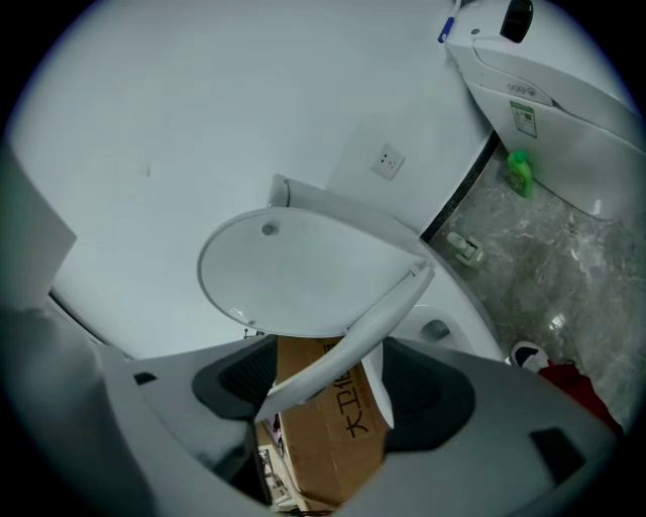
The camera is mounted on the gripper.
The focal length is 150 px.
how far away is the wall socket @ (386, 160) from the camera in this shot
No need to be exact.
365 millimetres

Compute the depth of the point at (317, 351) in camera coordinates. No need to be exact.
496 millimetres

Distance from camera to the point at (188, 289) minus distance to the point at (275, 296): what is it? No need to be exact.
221 millimetres

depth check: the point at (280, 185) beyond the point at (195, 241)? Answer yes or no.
No

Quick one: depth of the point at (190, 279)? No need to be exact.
471 millimetres

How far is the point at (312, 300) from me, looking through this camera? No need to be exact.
305 millimetres

